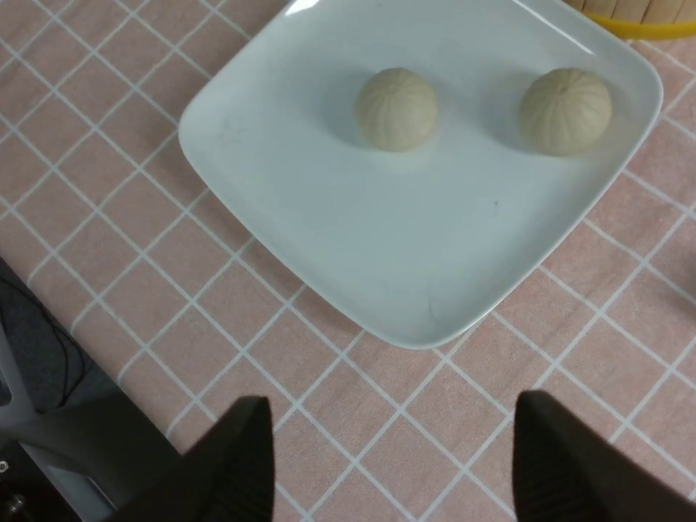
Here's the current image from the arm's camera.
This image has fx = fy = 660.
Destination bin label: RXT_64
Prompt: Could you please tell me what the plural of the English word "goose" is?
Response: The plural of "goose" is "geese".

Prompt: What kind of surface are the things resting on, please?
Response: A pink surface with a white grid pattern.

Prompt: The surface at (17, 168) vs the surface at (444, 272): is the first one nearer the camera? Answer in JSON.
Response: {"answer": false}

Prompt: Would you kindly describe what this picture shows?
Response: Two pale, round, bun-like objects with ridged sides sit on a white square plate on a pink surface with white grid lines, with a dark gripper's fingers in the foreground.

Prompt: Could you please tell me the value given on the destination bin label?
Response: The destination bin label is RXT_64.

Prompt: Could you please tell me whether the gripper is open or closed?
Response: The gripper is open.

